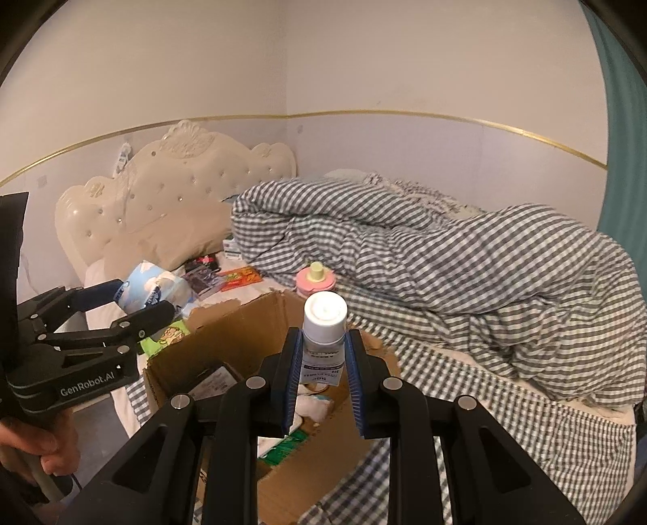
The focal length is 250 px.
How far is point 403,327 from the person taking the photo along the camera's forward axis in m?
0.535

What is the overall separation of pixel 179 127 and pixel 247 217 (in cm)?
92.6

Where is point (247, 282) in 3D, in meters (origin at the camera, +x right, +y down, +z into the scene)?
(-0.236, 0.034, 0.743)

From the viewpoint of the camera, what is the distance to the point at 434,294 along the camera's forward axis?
0.476 m

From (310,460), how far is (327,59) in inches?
74.82

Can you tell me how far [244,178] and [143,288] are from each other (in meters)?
1.429

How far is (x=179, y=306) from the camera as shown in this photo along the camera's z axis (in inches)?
6.61

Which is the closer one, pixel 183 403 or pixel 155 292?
pixel 183 403

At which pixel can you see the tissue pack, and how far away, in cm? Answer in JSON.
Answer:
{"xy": [150, 291], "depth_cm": 15.8}

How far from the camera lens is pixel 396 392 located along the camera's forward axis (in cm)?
7.4

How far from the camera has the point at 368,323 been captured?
0.576m

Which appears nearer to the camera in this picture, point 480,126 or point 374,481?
point 374,481

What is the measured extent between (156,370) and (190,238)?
0.658 m

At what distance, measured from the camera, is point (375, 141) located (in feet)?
4.255

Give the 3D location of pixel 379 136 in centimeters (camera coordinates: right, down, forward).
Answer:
(31.6, -77.7, 127.1)

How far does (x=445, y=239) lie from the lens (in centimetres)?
43.6

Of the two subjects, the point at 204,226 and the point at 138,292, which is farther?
the point at 204,226

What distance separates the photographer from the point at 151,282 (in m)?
0.166

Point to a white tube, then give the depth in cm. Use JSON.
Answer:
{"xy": [324, 339], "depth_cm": 11.2}
